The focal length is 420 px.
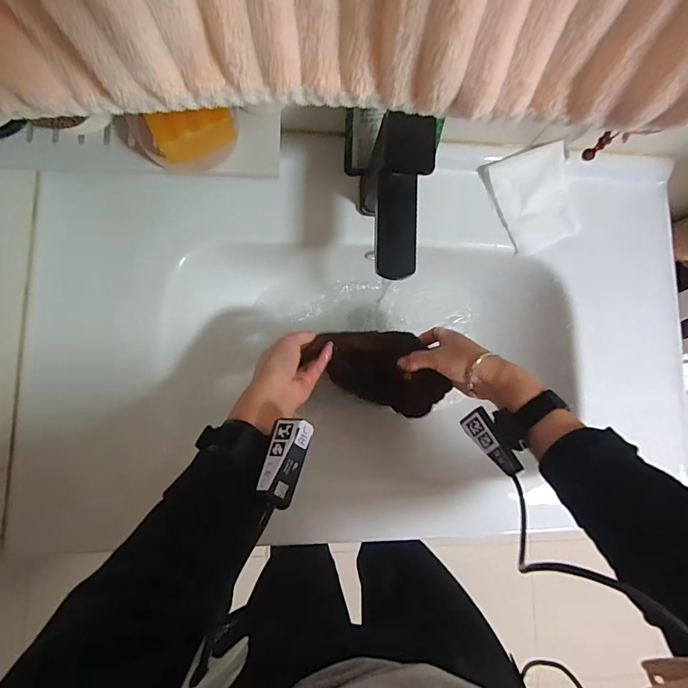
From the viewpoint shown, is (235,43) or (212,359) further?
(212,359)

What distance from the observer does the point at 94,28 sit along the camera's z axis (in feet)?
0.41

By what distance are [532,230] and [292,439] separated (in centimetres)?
40.9

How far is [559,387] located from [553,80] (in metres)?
0.48

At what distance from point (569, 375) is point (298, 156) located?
17.41 inches

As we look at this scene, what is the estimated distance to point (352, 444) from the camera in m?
0.60

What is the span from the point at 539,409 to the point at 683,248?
1.665 feet

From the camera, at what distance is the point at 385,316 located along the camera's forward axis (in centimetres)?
64.3

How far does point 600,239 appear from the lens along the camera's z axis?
0.53 m

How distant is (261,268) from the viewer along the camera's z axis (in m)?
0.59

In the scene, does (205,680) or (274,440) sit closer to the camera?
(205,680)

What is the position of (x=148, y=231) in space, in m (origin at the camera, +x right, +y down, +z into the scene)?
(-0.222, -0.129, 0.483)

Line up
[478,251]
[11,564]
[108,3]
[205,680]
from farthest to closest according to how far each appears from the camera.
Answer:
[478,251]
[11,564]
[205,680]
[108,3]

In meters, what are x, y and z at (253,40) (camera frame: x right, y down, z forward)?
(-0.031, -0.104, 0.141)

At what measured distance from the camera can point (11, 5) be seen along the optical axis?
12.2cm

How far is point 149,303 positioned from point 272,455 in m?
0.26

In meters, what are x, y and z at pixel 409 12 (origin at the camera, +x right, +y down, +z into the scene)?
(0.020, -0.099, 0.121)

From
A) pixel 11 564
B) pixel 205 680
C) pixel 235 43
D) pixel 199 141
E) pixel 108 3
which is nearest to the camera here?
pixel 108 3

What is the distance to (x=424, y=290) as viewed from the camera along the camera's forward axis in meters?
0.63

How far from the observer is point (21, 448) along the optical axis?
0.46 meters

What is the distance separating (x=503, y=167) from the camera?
0.52 metres

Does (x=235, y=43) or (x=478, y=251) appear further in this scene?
(x=478, y=251)

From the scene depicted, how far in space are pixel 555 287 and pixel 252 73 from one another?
1.639ft
